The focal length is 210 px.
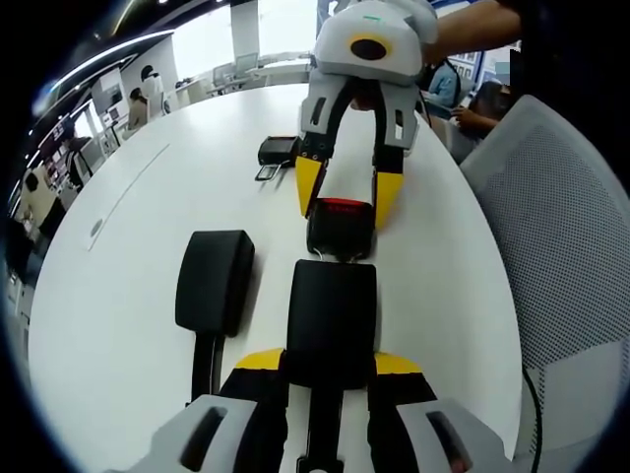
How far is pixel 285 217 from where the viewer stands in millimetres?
188

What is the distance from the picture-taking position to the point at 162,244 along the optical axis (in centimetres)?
17.3

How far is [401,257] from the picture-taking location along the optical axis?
0.166m

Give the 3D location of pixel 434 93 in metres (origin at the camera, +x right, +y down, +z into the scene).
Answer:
(0.800, -1.174, 1.032)

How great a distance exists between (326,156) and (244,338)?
0.504 ft

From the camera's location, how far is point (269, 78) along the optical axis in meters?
1.501

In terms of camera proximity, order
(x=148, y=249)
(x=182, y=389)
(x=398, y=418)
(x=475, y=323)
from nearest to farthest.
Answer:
(x=398, y=418), (x=182, y=389), (x=475, y=323), (x=148, y=249)

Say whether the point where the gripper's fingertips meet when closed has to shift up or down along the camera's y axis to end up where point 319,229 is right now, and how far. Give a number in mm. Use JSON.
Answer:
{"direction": "up", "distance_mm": 77}

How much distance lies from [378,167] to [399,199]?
6.0 cm

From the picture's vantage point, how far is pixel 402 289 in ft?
0.497

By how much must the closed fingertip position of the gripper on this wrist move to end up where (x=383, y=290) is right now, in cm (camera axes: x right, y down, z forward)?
(4.0, -3.1, 3.6)

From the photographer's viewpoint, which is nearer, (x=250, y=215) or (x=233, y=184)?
(x=250, y=215)

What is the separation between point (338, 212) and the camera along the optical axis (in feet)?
0.517

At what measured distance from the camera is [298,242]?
0.568ft

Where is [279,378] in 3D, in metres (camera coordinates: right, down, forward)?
(-0.020, 0.054, 0.077)

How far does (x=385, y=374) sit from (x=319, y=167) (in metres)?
0.152

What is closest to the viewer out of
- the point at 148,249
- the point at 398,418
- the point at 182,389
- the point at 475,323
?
the point at 398,418

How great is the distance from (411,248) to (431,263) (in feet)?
0.072

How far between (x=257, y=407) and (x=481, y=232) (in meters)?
0.248

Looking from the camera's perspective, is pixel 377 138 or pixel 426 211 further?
pixel 426 211

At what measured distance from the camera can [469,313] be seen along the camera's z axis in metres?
0.138

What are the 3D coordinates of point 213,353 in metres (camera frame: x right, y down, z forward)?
(-0.077, 0.068, 0.116)

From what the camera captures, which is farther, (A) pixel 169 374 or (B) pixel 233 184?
(B) pixel 233 184

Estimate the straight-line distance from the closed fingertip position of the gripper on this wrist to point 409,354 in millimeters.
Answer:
57

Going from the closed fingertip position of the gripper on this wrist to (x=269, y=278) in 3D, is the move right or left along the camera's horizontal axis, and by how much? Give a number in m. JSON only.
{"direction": "left", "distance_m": 0.047}

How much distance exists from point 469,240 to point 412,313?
0.351 feet

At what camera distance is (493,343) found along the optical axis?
0.122 metres
